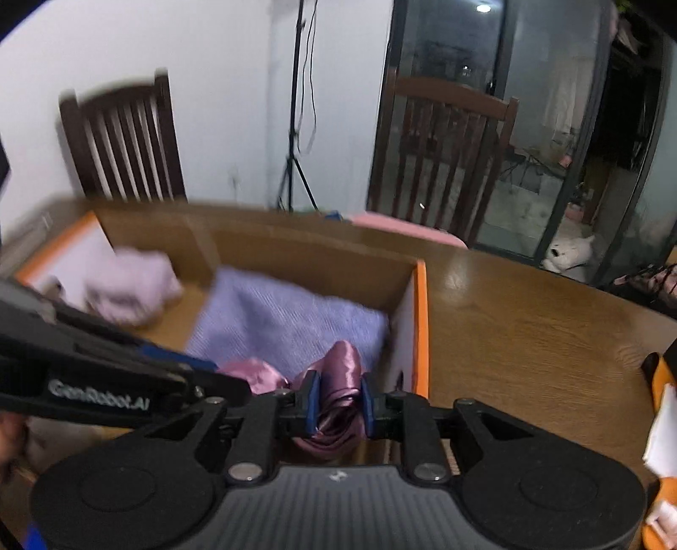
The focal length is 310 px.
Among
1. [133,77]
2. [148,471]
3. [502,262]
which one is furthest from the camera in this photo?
[133,77]

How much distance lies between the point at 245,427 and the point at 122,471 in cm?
3.6

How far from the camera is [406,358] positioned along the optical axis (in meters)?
0.173

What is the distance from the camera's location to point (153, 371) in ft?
0.312

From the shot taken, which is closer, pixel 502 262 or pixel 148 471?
pixel 148 471

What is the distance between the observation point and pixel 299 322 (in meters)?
0.210

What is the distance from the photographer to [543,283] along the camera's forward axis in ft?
1.129

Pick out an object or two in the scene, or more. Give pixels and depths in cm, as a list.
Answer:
- brown wooden table [529, 330]: 27.8 cm
- knit [288, 326]: 20.6 cm
- towel [131, 288]: 21.4 cm

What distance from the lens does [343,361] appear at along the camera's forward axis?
0.136 metres

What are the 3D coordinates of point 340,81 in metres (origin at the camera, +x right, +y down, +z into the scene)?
(-0.006, -1.100, 1.260)

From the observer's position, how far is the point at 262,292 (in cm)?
22.4

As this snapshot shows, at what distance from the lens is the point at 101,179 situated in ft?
1.819

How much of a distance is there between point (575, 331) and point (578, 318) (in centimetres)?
3.0

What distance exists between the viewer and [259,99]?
1.300 metres

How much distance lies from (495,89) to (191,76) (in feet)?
4.473

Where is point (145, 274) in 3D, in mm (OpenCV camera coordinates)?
(-161, -26, 222)

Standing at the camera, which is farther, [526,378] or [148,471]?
[526,378]

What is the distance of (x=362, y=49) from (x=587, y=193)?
80.70 inches
